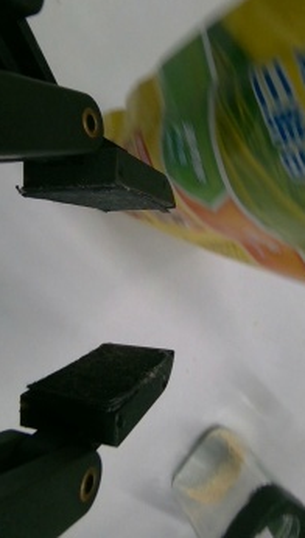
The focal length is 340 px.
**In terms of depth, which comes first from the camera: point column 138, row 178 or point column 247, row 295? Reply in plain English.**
For point column 138, row 178 versus point column 247, row 295, closer to the camera is point column 138, row 178.

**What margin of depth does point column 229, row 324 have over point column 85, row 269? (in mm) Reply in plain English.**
From the viewpoint, point column 229, row 324 is farther than point column 85, row 269 by approximately 69 mm.

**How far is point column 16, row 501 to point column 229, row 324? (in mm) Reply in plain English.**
Straight-line distance, point column 16, row 501 to point column 229, row 324: 253 mm.

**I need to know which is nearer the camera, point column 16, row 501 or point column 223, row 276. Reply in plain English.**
When point column 16, row 501 and point column 223, row 276 are compared by distance to the camera, the closer is point column 16, row 501.

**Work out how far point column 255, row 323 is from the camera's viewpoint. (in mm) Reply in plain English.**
Along the camera's viewing axis, point column 255, row 323 is 305 mm out.

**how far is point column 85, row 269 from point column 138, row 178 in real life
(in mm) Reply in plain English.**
distance from point column 138, row 178 to point column 85, row 269 is roughly 149 mm

